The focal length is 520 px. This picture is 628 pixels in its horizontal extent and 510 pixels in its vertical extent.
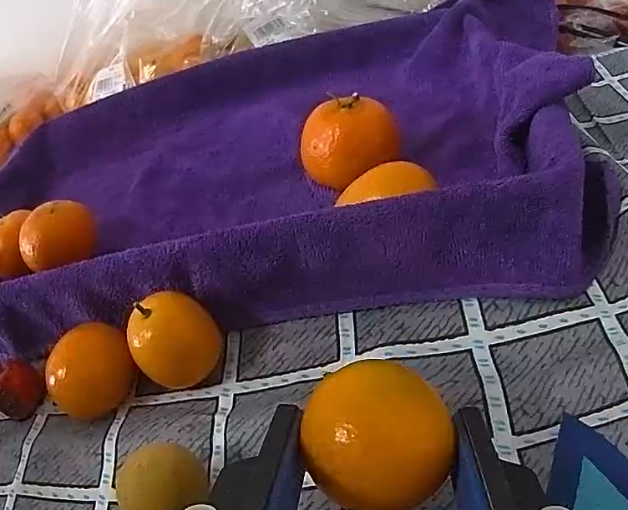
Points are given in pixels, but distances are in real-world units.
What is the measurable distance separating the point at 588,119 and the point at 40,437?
28.5 cm

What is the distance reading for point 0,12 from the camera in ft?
1.52

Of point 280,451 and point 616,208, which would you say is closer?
point 280,451

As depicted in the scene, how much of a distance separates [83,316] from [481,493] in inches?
6.39

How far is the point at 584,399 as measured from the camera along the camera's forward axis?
0.12 meters

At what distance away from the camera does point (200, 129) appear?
32.6 cm

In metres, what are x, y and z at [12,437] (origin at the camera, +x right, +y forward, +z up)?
(-0.125, 0.173, -0.070)

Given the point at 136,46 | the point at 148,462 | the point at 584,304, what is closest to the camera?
the point at 148,462

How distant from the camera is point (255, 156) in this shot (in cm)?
27.0

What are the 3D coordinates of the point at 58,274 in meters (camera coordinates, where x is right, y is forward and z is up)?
(-0.100, 0.183, -0.006)

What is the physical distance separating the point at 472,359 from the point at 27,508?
6.35 inches

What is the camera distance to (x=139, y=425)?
6.39 inches

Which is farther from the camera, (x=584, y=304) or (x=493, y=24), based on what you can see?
(x=493, y=24)

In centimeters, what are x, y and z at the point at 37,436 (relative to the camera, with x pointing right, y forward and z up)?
(-11.0, 17.1, -6.8)

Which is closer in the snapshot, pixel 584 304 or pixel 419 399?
pixel 419 399

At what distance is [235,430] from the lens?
0.493ft

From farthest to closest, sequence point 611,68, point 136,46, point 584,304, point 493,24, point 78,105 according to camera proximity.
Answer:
point 78,105
point 136,46
point 493,24
point 611,68
point 584,304

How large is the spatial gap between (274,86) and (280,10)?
6.6 centimetres

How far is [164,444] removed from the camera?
13.2 centimetres

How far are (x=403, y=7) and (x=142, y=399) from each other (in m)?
0.31

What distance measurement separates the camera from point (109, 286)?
17.9 cm

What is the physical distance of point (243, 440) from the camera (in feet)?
0.48

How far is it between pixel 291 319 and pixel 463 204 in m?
0.07
